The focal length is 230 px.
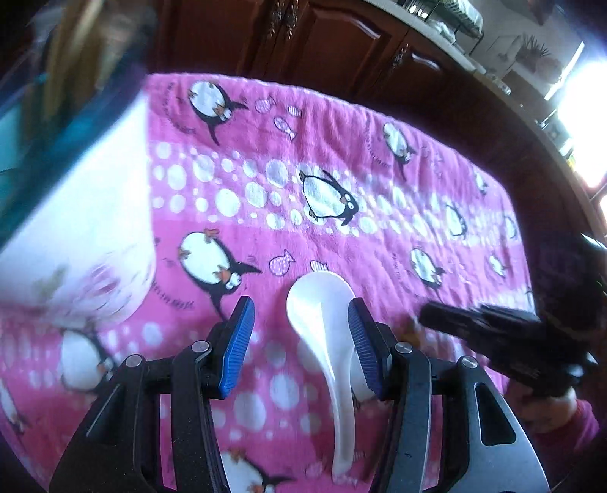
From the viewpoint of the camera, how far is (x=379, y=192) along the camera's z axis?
0.734 ft

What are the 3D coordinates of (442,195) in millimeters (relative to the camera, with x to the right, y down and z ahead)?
(181, -67, 254)

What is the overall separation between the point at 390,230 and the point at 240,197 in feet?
0.45

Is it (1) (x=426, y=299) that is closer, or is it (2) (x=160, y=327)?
(2) (x=160, y=327)

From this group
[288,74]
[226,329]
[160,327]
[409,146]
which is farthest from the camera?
[288,74]

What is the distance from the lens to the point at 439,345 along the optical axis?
0.17m

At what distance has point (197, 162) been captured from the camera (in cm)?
16.8

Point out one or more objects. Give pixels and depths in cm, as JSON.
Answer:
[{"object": "white ceramic soup spoon", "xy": [323, 334], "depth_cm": 14.0}, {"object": "pink penguin cloth", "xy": [342, 159], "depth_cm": 20.9}]

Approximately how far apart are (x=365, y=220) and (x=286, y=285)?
0.10m

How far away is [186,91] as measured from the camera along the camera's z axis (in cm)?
15.0

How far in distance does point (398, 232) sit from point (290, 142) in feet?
0.43

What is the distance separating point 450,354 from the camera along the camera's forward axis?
0.17m

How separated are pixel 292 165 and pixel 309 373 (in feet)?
0.53

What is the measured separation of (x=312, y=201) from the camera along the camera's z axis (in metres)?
0.19

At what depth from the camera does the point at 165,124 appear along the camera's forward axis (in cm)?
15.2

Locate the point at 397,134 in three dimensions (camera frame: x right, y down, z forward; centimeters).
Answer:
(10.7, -12.4, 21.9)

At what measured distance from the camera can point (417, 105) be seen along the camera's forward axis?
0.77m

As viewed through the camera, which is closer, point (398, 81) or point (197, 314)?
point (197, 314)
